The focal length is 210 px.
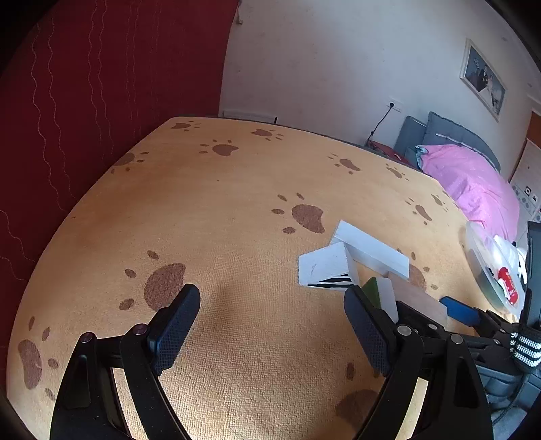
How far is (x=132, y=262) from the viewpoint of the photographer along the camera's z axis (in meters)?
0.14

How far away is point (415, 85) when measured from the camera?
111.2 cm

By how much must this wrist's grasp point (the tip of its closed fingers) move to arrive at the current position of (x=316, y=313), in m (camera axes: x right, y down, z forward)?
(0.034, 0.027, 0.013)

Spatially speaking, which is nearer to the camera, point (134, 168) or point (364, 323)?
point (364, 323)

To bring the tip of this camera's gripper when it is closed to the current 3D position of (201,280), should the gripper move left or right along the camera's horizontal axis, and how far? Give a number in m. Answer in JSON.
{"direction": "left", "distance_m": 0.051}

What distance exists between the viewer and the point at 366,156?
1.345ft

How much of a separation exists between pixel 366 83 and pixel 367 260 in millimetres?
1651

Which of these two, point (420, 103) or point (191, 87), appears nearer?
point (191, 87)

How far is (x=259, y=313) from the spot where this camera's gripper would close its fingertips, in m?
0.03

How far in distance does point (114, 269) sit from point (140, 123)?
0.30m

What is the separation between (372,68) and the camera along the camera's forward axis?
1089 millimetres

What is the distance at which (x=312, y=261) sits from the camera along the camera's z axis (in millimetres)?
165

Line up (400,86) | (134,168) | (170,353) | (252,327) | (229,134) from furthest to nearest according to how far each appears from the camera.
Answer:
(400,86) > (229,134) > (134,168) > (252,327) > (170,353)

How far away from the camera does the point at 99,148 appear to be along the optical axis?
19.4 centimetres

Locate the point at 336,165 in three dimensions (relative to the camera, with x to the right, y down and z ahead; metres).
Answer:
(0.112, -0.111, 0.332)

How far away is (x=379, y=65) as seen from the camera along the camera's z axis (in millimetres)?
1062

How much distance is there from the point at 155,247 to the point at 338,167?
0.30m

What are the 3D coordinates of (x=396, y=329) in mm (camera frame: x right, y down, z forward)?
(53, 42, 69)

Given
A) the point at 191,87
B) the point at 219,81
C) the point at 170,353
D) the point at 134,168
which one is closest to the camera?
the point at 170,353

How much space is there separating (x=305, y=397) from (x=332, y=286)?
8.8cm

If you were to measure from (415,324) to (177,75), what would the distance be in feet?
2.13

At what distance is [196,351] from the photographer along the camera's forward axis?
108 mm

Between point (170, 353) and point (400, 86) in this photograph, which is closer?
point (170, 353)

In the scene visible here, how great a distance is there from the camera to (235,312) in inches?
5.23

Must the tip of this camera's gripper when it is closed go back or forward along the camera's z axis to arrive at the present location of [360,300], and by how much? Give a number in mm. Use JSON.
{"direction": "back", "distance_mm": 37}

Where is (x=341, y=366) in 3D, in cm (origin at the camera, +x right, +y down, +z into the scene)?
(4.9, 9.4, 11.6)

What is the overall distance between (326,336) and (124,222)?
199mm
